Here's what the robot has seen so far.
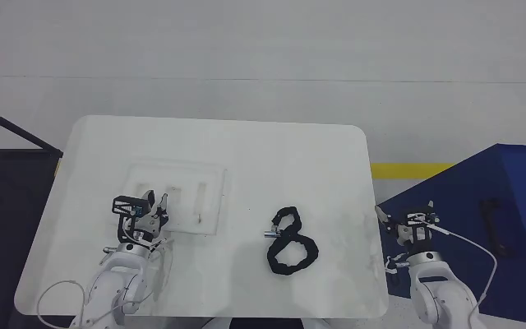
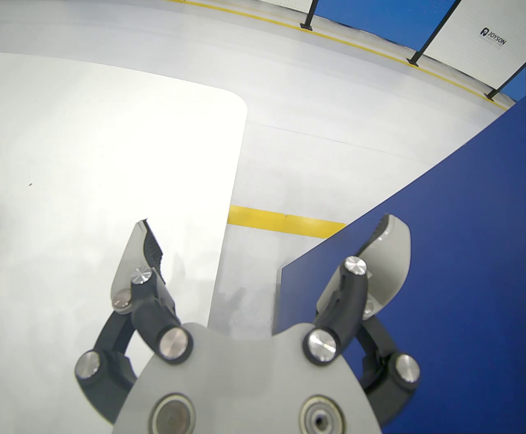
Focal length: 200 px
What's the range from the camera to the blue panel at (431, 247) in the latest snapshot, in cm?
I'd estimate 19 cm.

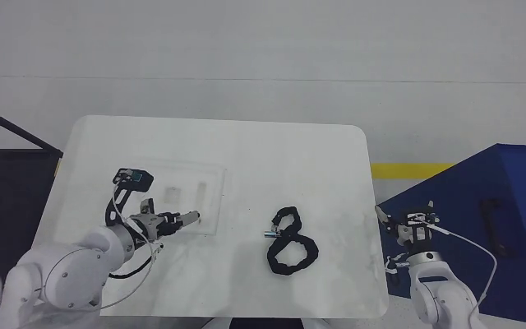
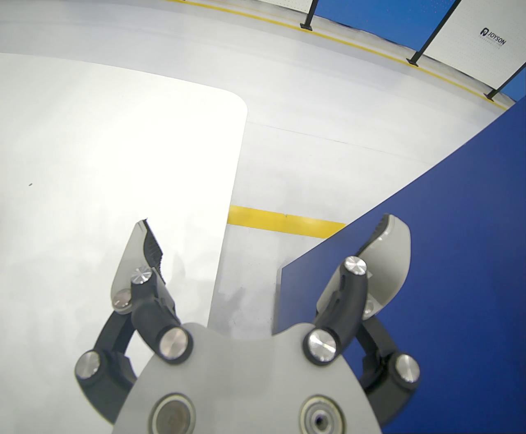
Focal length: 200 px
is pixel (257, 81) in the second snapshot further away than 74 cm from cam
yes

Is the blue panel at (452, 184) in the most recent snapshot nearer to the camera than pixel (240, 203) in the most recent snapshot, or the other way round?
Going with the blue panel at (452, 184) in the most recent snapshot.

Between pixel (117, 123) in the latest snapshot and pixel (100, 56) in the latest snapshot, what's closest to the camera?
Pixel (117, 123) in the latest snapshot is nearer the lens.

